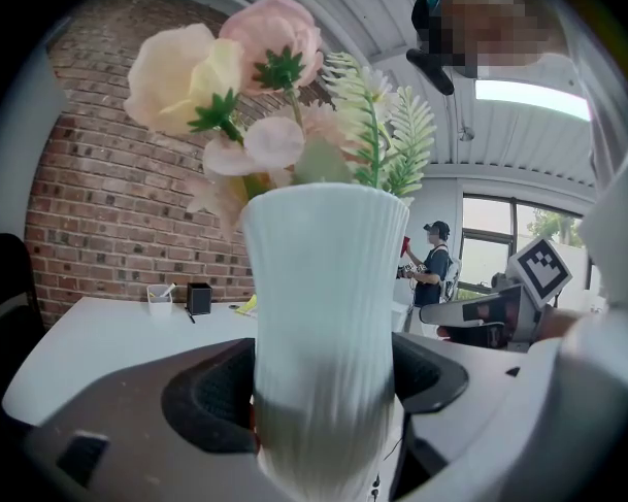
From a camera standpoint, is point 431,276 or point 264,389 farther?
point 431,276

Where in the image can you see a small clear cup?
[156, 299]

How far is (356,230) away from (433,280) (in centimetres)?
154.8

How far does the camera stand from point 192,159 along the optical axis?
550 mm

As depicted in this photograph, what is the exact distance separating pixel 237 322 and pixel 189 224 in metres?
0.488

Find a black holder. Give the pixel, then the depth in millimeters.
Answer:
[198, 297], 534 millimeters

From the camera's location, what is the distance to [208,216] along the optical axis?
65.8 centimetres

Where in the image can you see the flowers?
(262,95)

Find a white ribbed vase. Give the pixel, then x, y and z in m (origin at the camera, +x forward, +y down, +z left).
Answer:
(324, 322), at (0.051, 0.025, -0.004)

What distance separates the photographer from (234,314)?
63.5cm

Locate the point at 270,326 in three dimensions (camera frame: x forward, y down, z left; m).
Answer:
(0.059, 0.031, 0.018)

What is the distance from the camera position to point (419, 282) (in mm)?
1313

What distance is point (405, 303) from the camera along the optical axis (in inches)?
57.49

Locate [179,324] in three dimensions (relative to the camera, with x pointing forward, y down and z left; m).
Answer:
(0.435, 0.263, 0.492)

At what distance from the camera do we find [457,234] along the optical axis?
5.784 ft

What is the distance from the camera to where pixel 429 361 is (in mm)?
45

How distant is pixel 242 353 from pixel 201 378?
0.086 ft

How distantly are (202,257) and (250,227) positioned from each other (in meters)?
0.783

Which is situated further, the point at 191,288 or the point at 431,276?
the point at 431,276

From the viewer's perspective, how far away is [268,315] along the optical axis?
2.37 inches

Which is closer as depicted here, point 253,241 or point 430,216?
point 253,241
